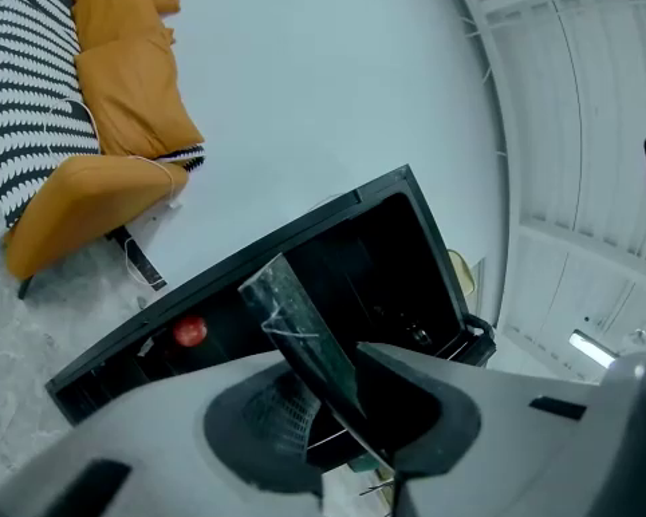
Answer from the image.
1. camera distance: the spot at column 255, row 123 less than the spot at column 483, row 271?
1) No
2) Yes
2)
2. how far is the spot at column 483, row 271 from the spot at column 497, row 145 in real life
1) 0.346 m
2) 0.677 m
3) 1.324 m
3)
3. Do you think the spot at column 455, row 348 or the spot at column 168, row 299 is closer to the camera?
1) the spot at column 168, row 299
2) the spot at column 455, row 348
1)
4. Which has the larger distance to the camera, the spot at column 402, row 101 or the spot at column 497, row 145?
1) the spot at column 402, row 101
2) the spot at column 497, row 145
2)
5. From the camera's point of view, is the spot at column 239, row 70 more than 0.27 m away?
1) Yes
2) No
1)
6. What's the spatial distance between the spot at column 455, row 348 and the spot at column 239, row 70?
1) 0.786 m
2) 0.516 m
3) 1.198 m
3)
